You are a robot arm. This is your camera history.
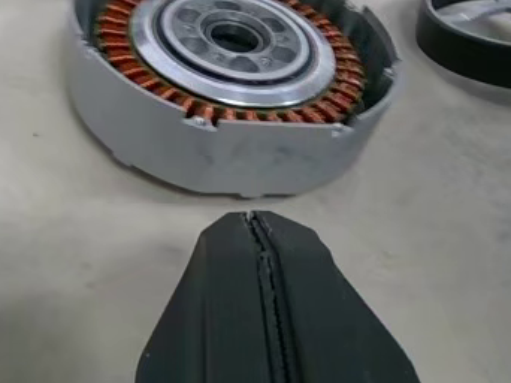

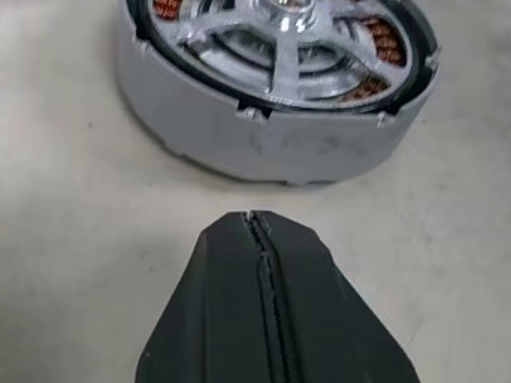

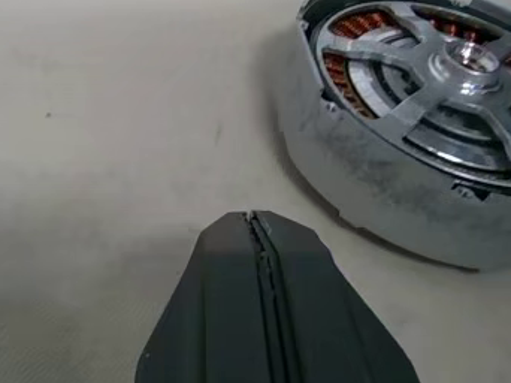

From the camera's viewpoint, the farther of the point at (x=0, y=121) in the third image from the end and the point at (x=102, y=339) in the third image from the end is the point at (x=0, y=121) in the third image from the end.
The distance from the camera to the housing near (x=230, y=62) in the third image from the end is 15.8 cm.
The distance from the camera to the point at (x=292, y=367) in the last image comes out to 6.4 cm.
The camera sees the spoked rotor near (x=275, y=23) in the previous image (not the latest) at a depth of 17.1 cm.
